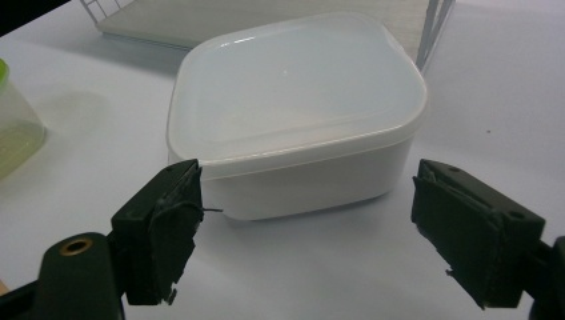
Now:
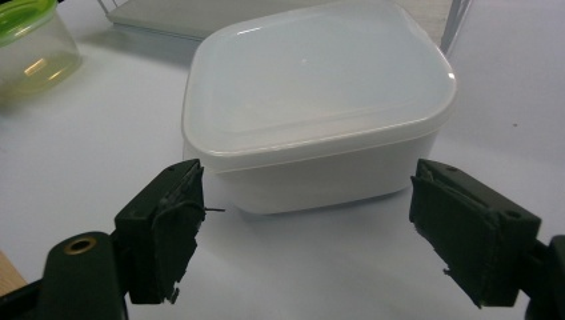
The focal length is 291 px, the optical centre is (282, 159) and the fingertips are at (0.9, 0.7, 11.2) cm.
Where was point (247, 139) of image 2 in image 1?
[232, 148]
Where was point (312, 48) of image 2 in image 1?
[294, 59]
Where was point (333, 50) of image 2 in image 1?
[314, 61]
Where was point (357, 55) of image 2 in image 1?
[337, 66]
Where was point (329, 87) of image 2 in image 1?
[312, 96]
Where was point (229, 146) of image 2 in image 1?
[215, 154]
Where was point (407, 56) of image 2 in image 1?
[382, 67]
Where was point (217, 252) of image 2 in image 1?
[207, 258]
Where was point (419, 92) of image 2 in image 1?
[393, 101]
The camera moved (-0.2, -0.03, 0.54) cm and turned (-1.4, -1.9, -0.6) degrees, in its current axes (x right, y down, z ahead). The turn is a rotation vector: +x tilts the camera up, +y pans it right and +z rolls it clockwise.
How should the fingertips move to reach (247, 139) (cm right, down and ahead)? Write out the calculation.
Match in image 1: (232, 148)
Lens distortion: small
Corrected for the turn = (232, 148) rotated by (1.4, 1.9, 0.6) degrees = (242, 140)
Shift in x = 242 − 247 = -5 px, too small to triangulate
Depth by eye ≈ 12.3 cm
Right of the camera = (x − centre x) × depth ÷ focal length = (247 − 282) × 12.3 ÷ 291 = -1.5 cm
Down from the camera = (y − centre y) × depth ÷ focal length = (139 − 159) × 12.3 ÷ 291 = -0.8 cm
Offset = (right, down, depth) − fingertips = (-1.5, -0.8, 12.3) − (0.9, 0.7, 11.2) = (-2.4, -1.5, 1.1) cm
Between the fingers? maybe
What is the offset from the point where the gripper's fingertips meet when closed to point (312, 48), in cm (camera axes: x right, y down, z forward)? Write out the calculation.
Match in image 1: (294, 59)
Lens distortion: small
Corrected for the turn = (294, 59) rotated by (1.4, 1.9, 0.6) degrees = (305, 51)
Shift in x = 305 − 312 = -7 px, too small to triangulate
Depth by eye ≈ 15.3 cm
Right of the camera = (x − centre x) × depth ÷ focal length = (312 − 282) × 15.3 ÷ 291 = 1.6 cm
Down from the camera = (y − centre y) × depth ÷ focal length = (48 − 159) × 15.3 ÷ 291 = -5.8 cm
Offset = (right, down, depth) − fingertips = (1.6, -5.8, 15.3) − (0.9, 0.7, 11.2) = (0.7, -6.5, 4.1) cm
Between the fingers? no
